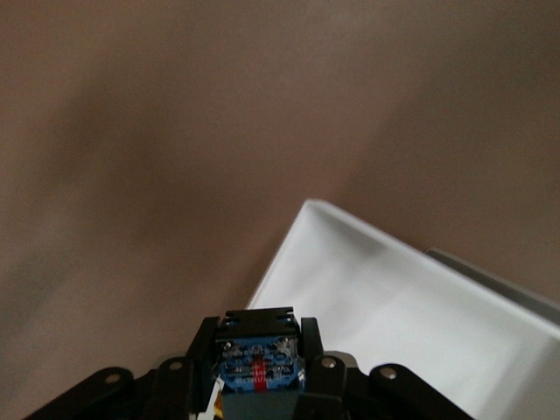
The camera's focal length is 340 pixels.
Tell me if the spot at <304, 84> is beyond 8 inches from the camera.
Yes
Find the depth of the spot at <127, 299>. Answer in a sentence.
Relative to the camera, the spot at <127, 299> sits at a depth of 14.7 inches.
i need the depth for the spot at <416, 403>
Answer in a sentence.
The depth of the spot at <416, 403> is 3.7 inches.
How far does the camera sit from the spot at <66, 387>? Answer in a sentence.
The spot at <66, 387> sits 15.2 inches from the camera.
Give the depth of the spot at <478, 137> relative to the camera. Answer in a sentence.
From the lens, the spot at <478, 137> is about 14.7 inches away.
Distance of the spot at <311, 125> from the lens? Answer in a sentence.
The depth of the spot at <311, 125> is 14.1 inches.
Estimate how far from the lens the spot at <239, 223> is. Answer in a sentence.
The image puts the spot at <239, 223> at a depth of 14.5 inches.
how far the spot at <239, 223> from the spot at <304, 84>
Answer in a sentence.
The distance from the spot at <239, 223> to the spot at <304, 84> is 6.4 inches.
